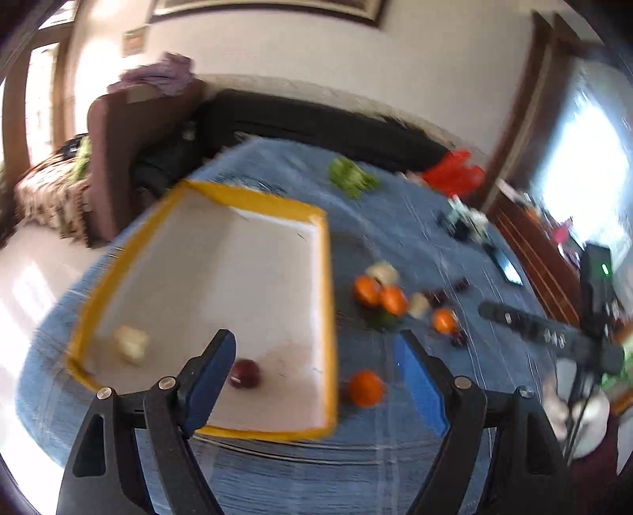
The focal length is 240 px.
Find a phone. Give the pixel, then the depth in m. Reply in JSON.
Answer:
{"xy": [508, 267], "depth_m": 0.493}

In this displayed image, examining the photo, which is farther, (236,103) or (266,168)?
(236,103)

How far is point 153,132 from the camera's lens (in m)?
1.012

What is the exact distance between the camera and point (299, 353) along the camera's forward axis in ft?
0.756

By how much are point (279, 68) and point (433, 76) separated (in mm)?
1120

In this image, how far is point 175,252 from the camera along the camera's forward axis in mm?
272

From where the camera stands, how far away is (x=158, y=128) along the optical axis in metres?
1.032

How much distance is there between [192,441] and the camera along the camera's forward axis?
5.35 inches

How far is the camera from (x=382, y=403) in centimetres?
20.9

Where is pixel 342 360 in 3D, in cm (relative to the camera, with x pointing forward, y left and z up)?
(23.9, -2.8, -9.8)

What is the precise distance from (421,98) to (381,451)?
1.966 meters

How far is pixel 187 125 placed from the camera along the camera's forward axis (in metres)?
1.278

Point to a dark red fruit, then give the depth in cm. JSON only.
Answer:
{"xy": [245, 374], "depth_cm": 18.2}

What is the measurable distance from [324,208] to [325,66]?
5.024 ft

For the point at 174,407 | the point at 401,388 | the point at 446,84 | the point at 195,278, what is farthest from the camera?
the point at 446,84

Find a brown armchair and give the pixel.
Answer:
(118,143)

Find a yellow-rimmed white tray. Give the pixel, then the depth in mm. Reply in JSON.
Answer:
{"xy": [324, 277], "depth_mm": 277}

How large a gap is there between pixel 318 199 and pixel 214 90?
1.694m

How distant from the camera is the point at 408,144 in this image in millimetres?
1412

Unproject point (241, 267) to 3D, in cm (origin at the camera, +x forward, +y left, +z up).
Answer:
(29.3, 9.1, -0.2)

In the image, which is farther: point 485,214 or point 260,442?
point 485,214

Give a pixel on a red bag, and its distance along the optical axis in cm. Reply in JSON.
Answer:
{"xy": [454, 174], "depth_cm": 112.2}
